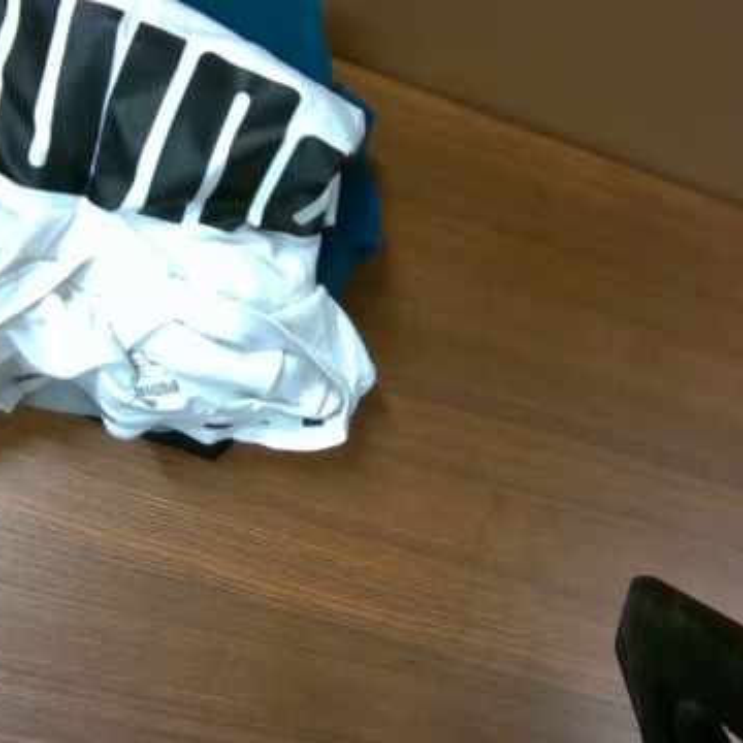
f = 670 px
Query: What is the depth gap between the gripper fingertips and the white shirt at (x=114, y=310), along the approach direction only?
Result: That'd be 8.3 inches.
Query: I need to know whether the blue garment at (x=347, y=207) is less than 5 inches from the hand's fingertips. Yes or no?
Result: no
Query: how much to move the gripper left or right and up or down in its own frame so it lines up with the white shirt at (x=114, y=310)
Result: It's 3.3 inches to the left and 1.3 inches down in the gripper's frame.
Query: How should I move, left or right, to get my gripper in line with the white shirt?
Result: Left, I think.
